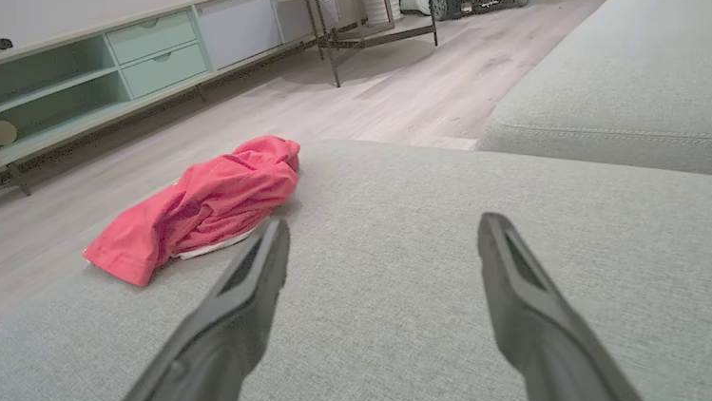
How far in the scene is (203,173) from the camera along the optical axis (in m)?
0.42

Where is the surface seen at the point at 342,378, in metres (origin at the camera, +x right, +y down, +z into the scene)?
(-0.007, 0.099, 0.263)

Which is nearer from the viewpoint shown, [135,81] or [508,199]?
[508,199]

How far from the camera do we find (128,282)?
1.360 feet

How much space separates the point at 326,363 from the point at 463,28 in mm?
2837

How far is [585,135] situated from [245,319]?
0.58 meters

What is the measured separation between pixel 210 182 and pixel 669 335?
343 millimetres

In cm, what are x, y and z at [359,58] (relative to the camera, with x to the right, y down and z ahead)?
(2.3, -80.6, 264.9)

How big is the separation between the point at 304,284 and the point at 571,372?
0.933ft

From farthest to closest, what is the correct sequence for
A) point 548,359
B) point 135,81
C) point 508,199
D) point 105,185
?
point 135,81
point 105,185
point 508,199
point 548,359

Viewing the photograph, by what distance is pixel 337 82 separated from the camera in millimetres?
2226

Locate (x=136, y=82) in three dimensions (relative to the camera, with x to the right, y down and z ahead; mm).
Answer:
(-944, -510, 2048)

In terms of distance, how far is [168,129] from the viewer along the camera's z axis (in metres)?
2.18

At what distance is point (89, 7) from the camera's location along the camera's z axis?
6.949 feet

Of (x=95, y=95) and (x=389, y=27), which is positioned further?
(x=389, y=27)

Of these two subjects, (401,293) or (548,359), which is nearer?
(548,359)

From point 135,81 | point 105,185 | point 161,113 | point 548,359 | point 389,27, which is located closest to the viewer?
point 548,359

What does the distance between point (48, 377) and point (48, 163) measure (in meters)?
2.12

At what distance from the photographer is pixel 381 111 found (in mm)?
1783

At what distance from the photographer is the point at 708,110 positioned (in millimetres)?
505

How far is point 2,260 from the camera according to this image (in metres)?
1.38

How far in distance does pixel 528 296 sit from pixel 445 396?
17.4 cm

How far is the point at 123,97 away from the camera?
2061 millimetres
